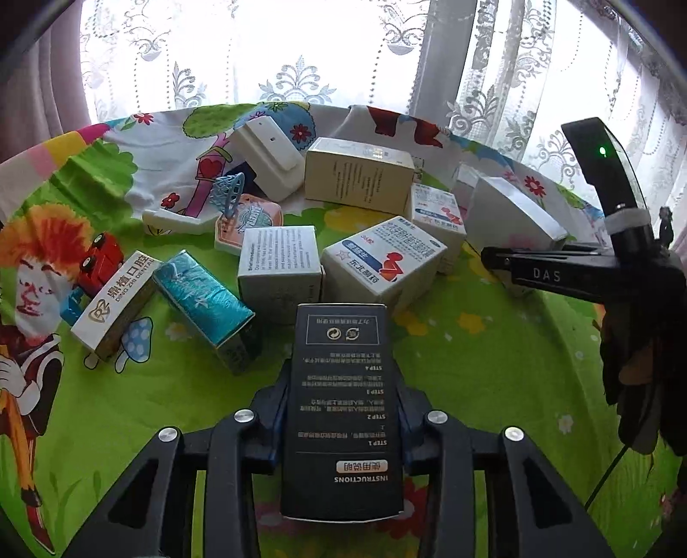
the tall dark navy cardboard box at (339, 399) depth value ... 8.5 cm
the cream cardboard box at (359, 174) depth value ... 21.1 cm
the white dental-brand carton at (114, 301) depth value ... 12.0 cm
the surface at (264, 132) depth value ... 20.3 cm
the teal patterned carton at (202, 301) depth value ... 11.3 cm
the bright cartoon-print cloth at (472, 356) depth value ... 14.6 cm
